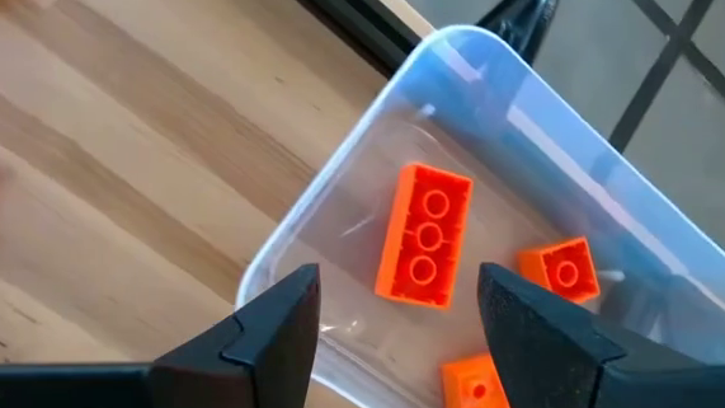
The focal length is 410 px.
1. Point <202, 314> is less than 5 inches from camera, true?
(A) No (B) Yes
A
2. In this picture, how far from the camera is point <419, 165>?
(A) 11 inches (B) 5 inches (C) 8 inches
C
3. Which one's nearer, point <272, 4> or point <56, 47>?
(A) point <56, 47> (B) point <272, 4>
A
